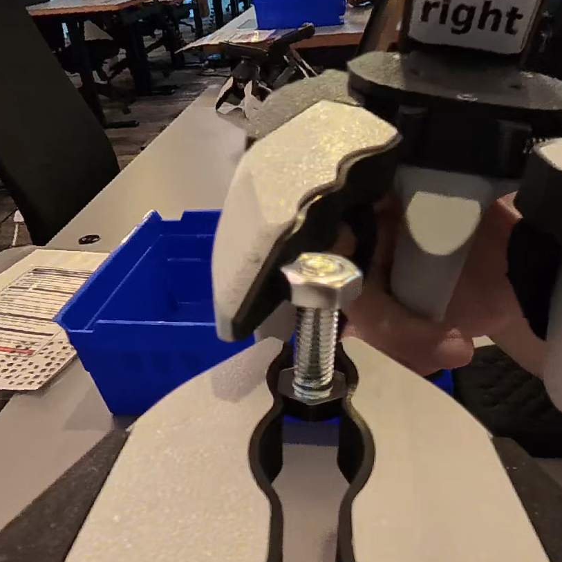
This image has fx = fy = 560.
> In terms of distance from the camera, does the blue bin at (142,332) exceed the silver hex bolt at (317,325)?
yes
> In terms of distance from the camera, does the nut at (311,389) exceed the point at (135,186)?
no
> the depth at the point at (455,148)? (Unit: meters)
I'd say 0.171 meters.
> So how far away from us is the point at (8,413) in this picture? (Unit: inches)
The point at (8,413) sits about 19.3 inches away.
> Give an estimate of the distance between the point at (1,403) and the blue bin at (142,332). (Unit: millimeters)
194 millimeters
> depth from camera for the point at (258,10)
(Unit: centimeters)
That's 199.8 centimeters.
